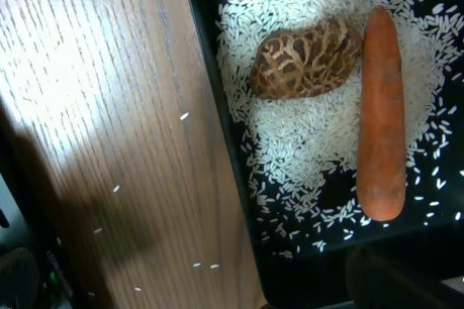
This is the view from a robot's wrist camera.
Query: To land on the carrot, should the black tray seen at (x=451, y=248) move up or down on screen?
Result: up
Query: Without touching the camera, which way should the carrot be moved sideways so that it's centred horizontally in the frame?
Result: left
